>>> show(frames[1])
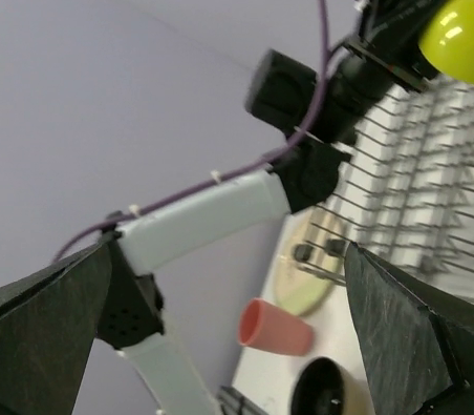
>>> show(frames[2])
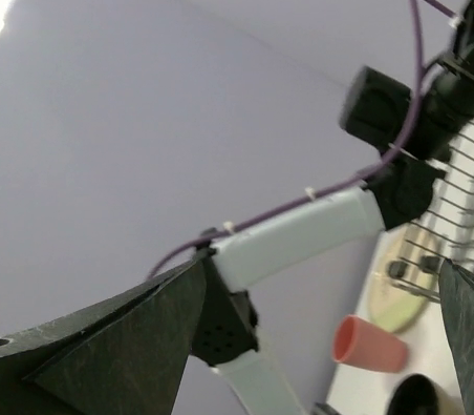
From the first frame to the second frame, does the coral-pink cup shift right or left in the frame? right
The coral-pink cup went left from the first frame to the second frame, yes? no
